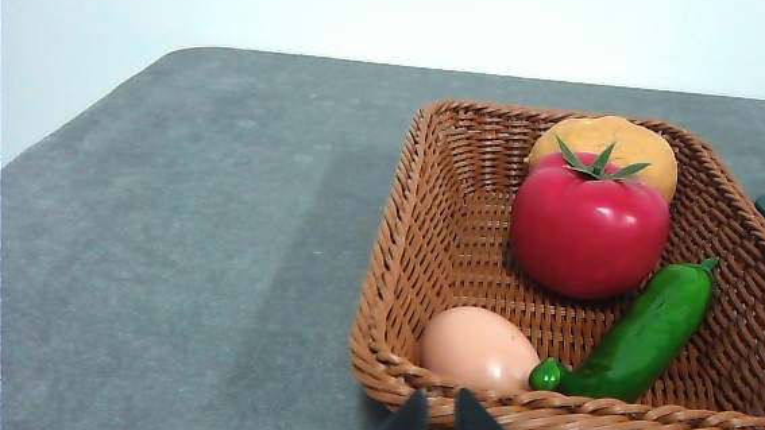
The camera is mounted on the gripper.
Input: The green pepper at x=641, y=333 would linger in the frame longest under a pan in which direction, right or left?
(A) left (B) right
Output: B
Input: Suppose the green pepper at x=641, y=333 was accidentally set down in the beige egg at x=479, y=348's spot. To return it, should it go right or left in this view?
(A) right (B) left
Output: A
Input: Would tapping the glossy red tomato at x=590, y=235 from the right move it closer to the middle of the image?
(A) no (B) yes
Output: B
